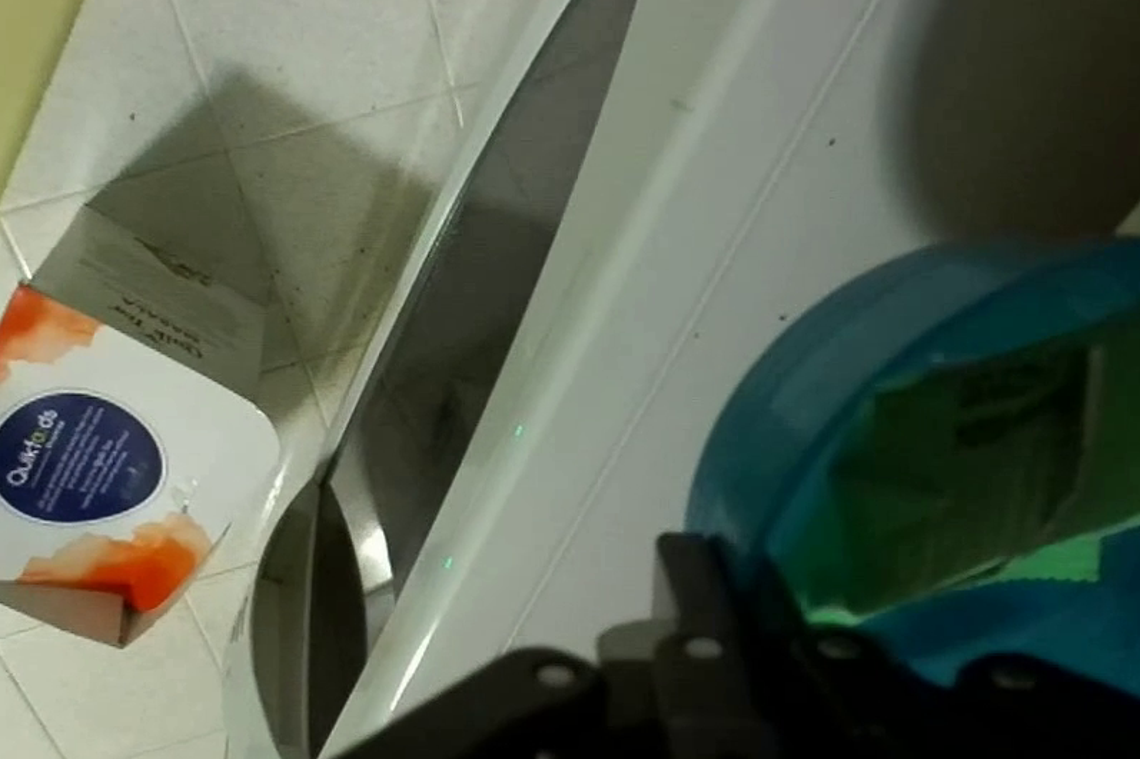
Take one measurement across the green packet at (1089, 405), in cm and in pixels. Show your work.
Real span ≈ 2.9 cm
Opposite edges: (1065, 333), (1130, 527)
Span in the image = √((1130 - 1065)² + (527 - 333)²) = 205 px
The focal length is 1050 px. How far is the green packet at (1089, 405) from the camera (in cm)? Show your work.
Distance = focal length · real span / span in the image = 1050 · 2.9 / 205 = 14.9 cm
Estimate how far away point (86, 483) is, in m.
0.432
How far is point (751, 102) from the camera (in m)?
0.260
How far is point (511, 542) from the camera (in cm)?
31.0
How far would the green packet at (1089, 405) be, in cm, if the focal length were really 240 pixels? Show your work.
Distance = focal length · real span / span in the image = 240 · 2.9 / 205 = 3.4 cm
